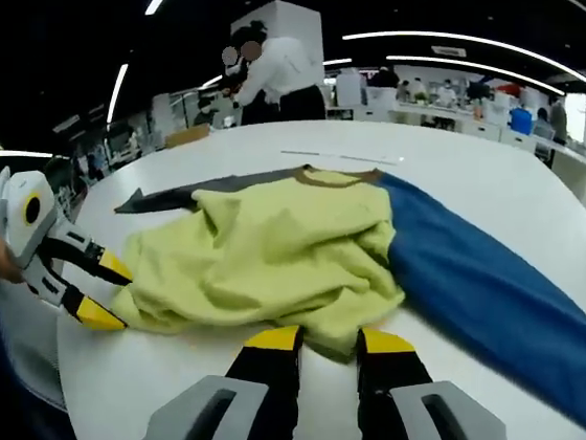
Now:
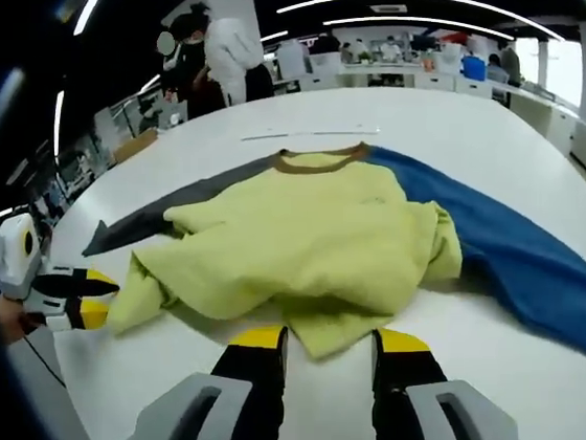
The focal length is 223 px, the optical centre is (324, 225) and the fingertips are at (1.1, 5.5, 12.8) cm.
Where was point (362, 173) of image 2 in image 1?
[365, 193]
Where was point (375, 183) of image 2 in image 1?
[372, 203]
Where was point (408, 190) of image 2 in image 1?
[397, 211]
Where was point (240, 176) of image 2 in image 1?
[264, 179]
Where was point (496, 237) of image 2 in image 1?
[476, 264]
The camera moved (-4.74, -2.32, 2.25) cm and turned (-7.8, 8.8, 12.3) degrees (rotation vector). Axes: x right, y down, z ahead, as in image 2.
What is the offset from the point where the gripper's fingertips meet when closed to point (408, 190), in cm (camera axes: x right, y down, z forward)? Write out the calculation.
In image 1: (397, 211)
Lens distortion: small
Without the rotation = (397, 211) rotated by (7.8, -8.8, -12.3) degrees = (354, 170)
Disparity in x = 354 - 408 = -54 px
Pixels from centre = 354 - 324 = 30 px
Depth = (focal length * move right - pixels from centre * move ahead) / disparity = (223 * (-4.74) - 30 * 2.25) / (-54) = (-1057.02 - 67.5) / (-54) = -1124.52 / (-54) = 20.8 cm
Right of the camera: about 8.4 cm
Down from the camera: about -3.5 cm
Offset = (right, down, depth) - fingertips = (8.4, -3.5, 20.8) - (1.1, 5.5, 12.8) = (7.3, -9.0, 8.0) cm
If I closed now, would that point be between the fingertips? no
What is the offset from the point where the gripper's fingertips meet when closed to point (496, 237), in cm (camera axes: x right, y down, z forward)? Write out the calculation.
In image 1: (476, 264)
Lens distortion: too large to triangulate
Depth by eye: about 14.6 cm
Right of the camera: about 14.4 cm
Down from the camera: about 1.0 cm
Offset = (right, down, depth) - fingertips = (14.4, 1.0, 14.6) - (1.1, 5.5, 12.8) = (13.3, -4.5, 1.8) cm
If I closed now, would that point be between the fingertips? no
